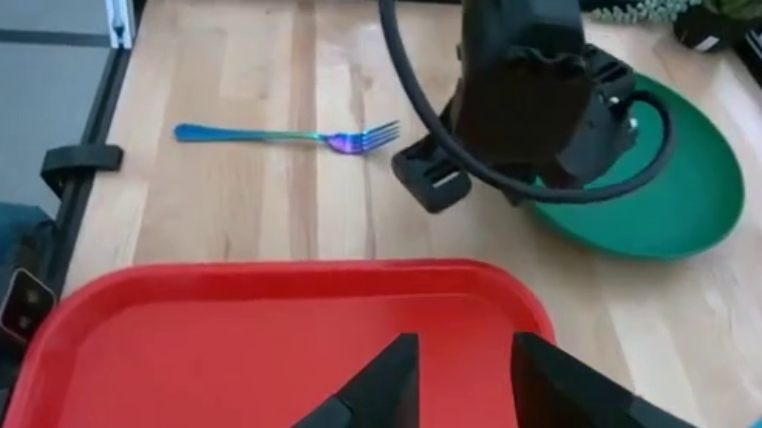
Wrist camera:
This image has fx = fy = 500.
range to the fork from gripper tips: 15.2 inches
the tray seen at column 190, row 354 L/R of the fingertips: Left
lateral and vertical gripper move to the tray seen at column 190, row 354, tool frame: Left: 6.5 inches, then down: 4.8 inches
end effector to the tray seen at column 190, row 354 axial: 8.1 inches
